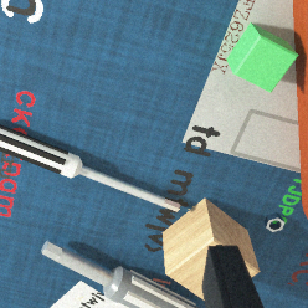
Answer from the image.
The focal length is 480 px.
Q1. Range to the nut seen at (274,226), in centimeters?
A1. About 29.9 centimeters.

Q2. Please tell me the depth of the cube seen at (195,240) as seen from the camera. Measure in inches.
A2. Looks like 10.6 inches.

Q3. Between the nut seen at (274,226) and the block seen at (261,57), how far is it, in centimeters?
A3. Roughly 11.8 centimeters.

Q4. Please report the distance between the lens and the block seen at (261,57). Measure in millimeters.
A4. It's 222 millimeters away.

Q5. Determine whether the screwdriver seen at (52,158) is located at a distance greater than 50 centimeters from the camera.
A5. No

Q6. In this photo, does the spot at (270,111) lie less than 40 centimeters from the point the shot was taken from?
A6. Yes

